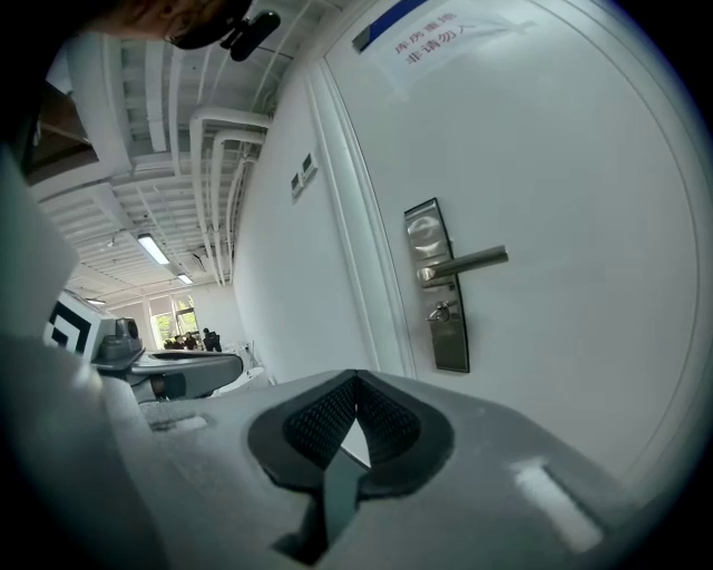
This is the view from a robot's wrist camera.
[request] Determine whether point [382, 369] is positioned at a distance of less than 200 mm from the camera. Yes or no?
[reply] no
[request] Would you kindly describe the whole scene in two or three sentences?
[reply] A gripper with dark, textured fingers is in front of a white door with a metal lever handle and a paper sign with red Chinese writing. To the left, a white wall runs back into a room with exposed white pipes, ceiling lights and a window. Part of a person's face is visible at the top, and another grey device with a black and white marker is on the left.
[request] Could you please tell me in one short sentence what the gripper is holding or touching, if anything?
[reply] The gripper does not appear to be holding or touching anything.
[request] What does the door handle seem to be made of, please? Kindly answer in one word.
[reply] Metal
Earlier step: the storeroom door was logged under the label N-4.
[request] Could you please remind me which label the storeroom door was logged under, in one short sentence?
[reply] The storeroom door was logged under the label N-4.
